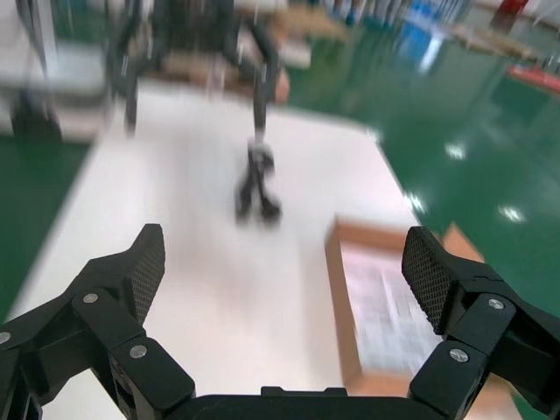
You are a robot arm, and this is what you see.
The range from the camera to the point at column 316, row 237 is 59.3 centimetres.
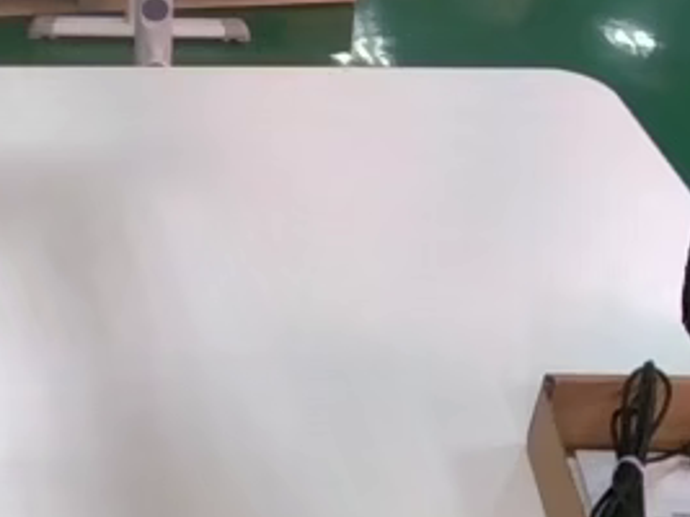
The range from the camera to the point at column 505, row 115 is 88.5 centimetres.
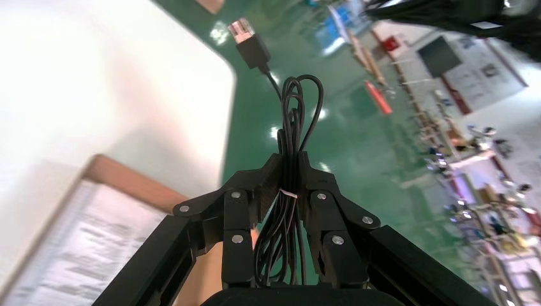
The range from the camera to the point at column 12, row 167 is 29.6 centimetres.
